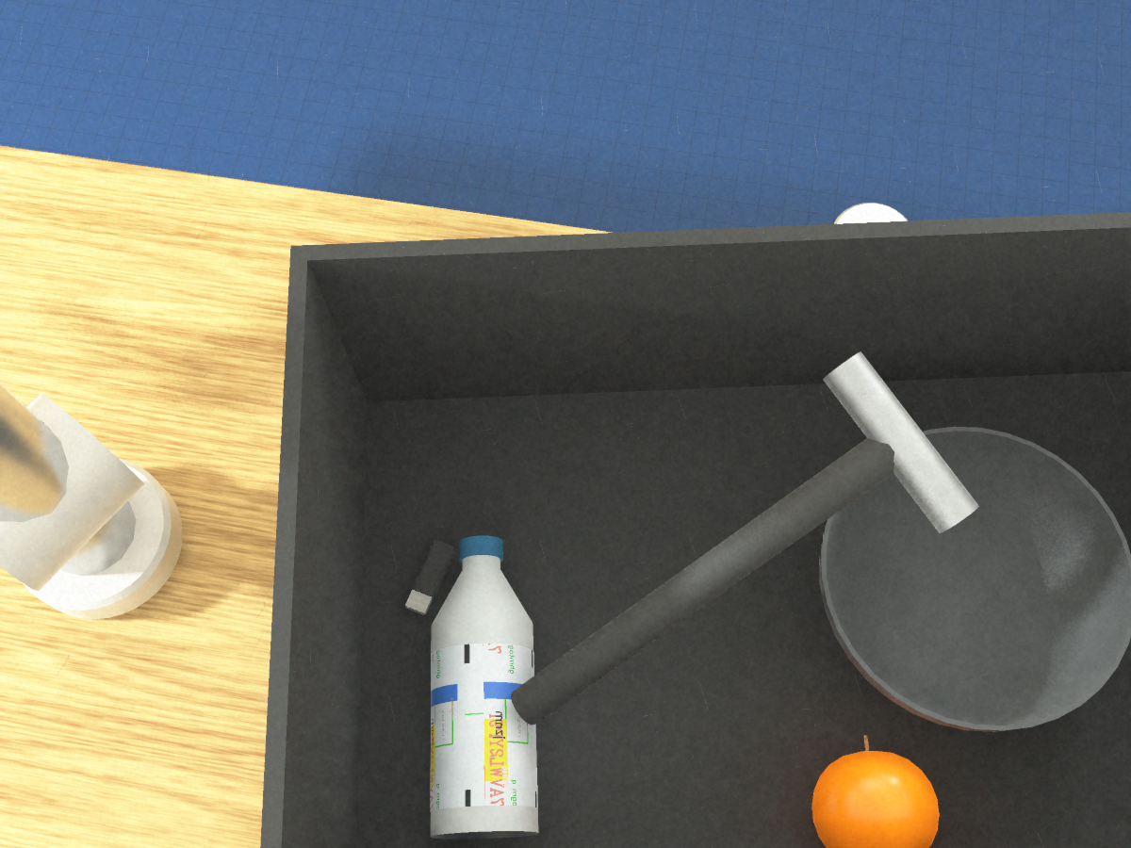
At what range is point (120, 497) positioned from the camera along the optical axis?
79.4cm

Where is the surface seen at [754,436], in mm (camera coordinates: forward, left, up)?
(927, -140, -9)

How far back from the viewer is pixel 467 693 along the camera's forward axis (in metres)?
0.79

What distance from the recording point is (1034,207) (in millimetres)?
1691

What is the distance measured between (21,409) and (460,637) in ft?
0.98

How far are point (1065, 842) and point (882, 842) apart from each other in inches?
5.99

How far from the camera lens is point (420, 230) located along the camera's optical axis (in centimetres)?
99.9

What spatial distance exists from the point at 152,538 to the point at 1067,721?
2.095 feet

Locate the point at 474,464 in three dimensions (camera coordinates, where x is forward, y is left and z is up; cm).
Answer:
(92.2, 6.7, -2.9)

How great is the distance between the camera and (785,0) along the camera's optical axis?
1.82 m

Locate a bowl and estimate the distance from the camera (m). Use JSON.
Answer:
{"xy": [982, 588], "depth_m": 0.878}

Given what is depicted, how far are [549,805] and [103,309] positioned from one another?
0.51m

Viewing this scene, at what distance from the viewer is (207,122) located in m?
1.76

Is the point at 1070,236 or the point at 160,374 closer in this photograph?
the point at 1070,236

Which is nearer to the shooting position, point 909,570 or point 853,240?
point 853,240

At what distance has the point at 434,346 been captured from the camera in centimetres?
85.6

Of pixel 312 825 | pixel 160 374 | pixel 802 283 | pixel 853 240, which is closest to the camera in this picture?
pixel 312 825

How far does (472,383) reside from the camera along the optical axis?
91.6 cm
